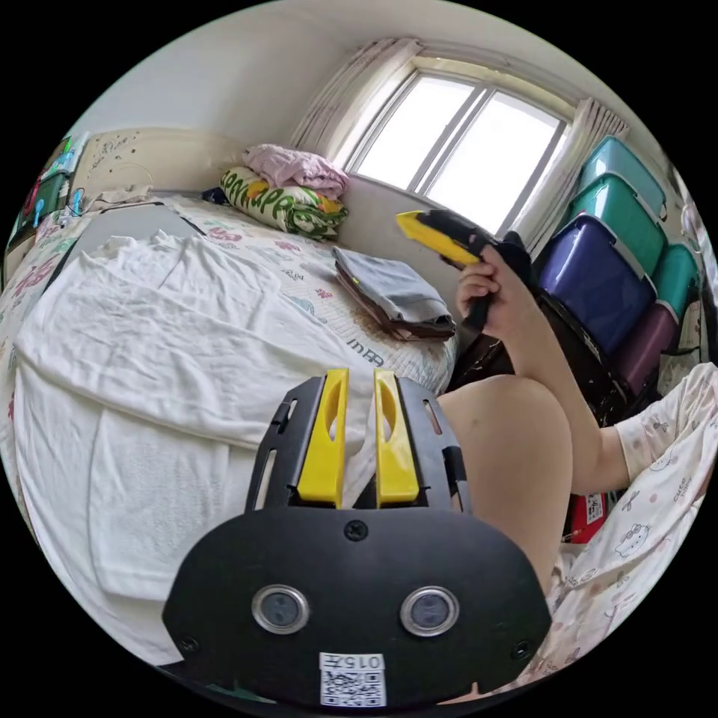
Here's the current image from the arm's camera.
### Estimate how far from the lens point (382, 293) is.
~26.9 inches

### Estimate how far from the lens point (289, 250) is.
~36.5 inches

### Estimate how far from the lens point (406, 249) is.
~60.2 inches

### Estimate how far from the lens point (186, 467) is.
~6.2 inches

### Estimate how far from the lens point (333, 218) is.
~61.6 inches

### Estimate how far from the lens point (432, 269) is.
~57.9 inches

